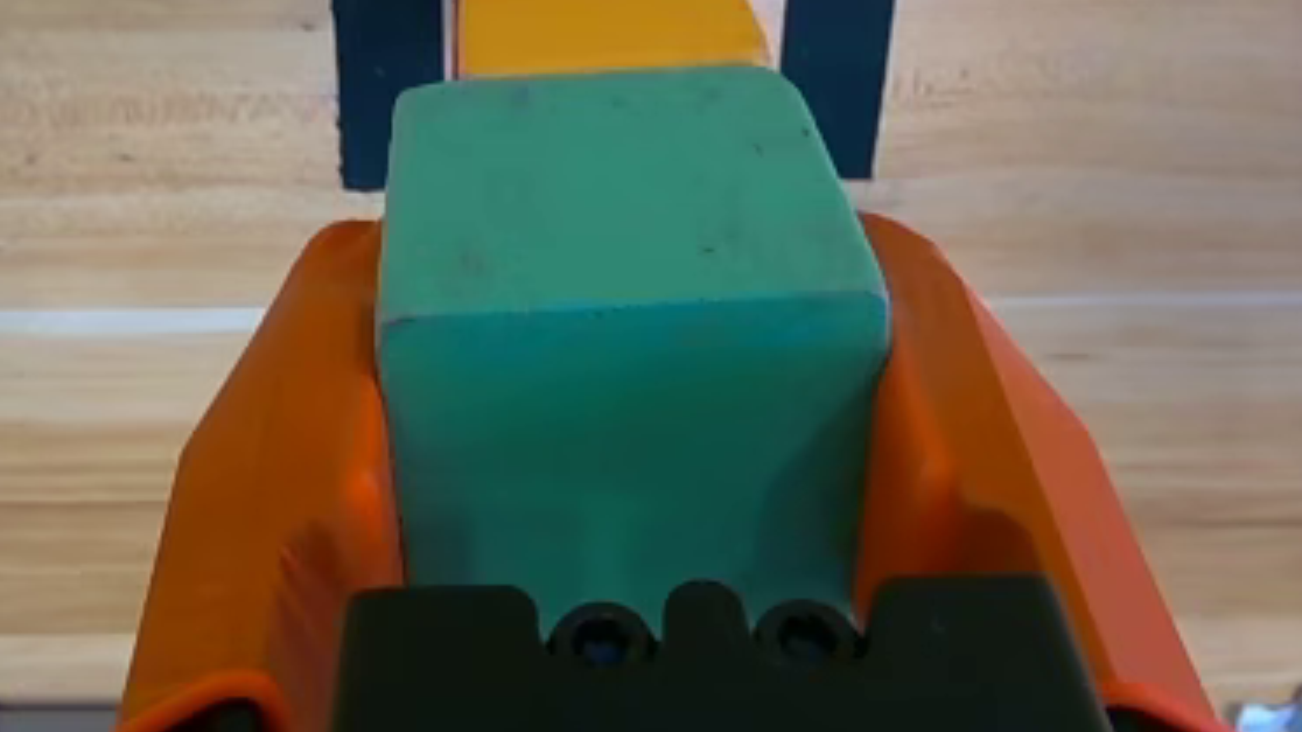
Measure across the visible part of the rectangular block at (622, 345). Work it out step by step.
Physical span ≈ 4.1 cm
Opposite edges: (379, 361), (888, 328)
Span in the image = √((888 − 379)² + (361 − 328)²) = 510 px
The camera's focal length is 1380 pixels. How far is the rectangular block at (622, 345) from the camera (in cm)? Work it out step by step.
Distance from the camera = focal length × physical span ÷ span in the image = 1380 × 4.1 ÷ 510 = 11.1 cm
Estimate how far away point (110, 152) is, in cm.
26.3
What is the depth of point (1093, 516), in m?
0.097
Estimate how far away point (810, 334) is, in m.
0.112
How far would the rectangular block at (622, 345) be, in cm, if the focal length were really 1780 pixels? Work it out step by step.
Distance from the camera = focal length × physical span ÷ span in the image = 1780 × 4.1 ÷ 510 = 14.3 cm
